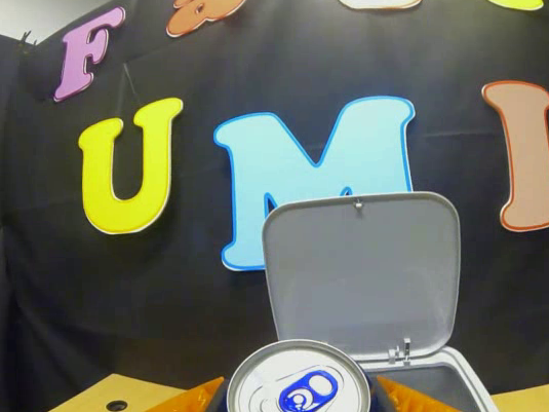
(1) Now find how far the spot at pixel 315,260 is from the spot at pixel 136,327. [centimeters] Tell me briefly.
Solution: 55.4 cm or so.
(2) Could you estimate how far the spot at pixel 500,352 is from the camera (centimeters)? Tell me briefly.
Solution: It's about 45.4 cm away.
(3) The spot at pixel 136,327 is how far from the camera (centimeters)? Tell me briefly.
Solution: I'd estimate 65.0 cm.
(4) Depth estimate for the spot at pixel 275,105, please. [centimeters] Tell me briefly.
Solution: Looks like 55.4 cm.
(5) Tell me the distance from the camera to the spot at pixel 541,284. [centimeters] Tell me briefly.
Solution: The depth is 43.3 cm.
(6) Does the spot at pixel 44,86 or the spot at pixel 315,260 sit farther from the camera? Tell me briefly.
Solution: The spot at pixel 44,86 lies farther out.
(7) distance from the spot at pixel 216,265 to the spot at pixel 44,86 (centimeters)? Tell me briefly.
Solution: I'd say 83.9 cm.
